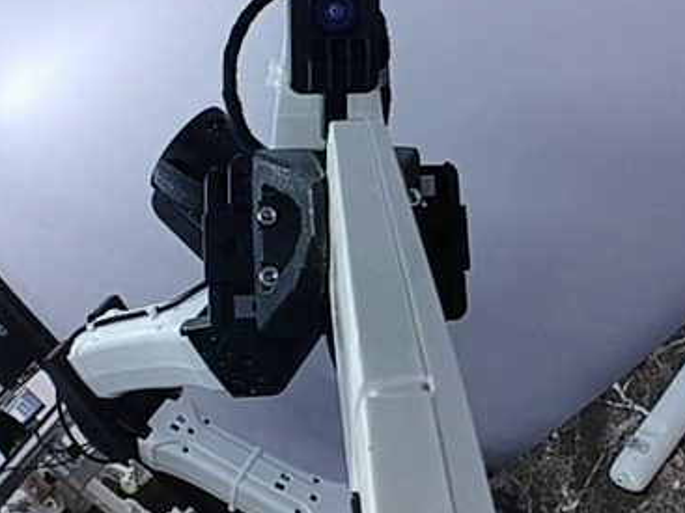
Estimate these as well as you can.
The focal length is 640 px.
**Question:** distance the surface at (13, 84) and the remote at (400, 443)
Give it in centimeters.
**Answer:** about 72.0cm

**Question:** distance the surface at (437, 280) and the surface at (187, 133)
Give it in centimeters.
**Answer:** about 15.5cm

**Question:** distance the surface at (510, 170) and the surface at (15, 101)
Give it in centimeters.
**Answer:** about 55.5cm

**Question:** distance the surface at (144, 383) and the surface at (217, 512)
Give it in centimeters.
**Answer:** about 38.0cm

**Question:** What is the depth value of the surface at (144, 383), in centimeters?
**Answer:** about 45.5cm

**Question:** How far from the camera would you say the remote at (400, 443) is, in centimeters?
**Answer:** about 8.3cm

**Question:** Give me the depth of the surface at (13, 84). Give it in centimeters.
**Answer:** about 65.1cm

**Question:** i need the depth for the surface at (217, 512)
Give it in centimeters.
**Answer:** about 75.8cm

